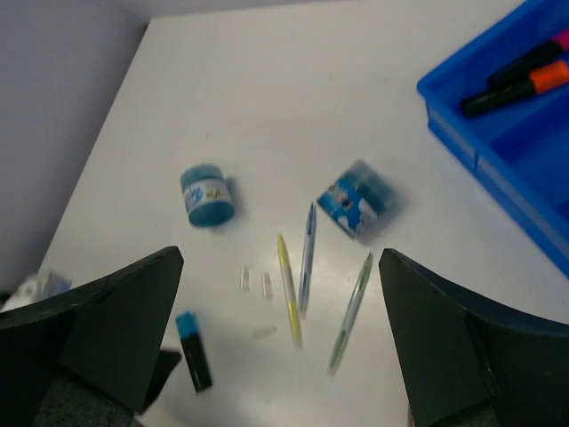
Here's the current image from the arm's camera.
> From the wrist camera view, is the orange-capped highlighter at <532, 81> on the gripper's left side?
no
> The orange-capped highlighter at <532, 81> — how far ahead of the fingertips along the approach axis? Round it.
~11 in
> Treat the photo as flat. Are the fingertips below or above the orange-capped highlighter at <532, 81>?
below
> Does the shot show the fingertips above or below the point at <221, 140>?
below
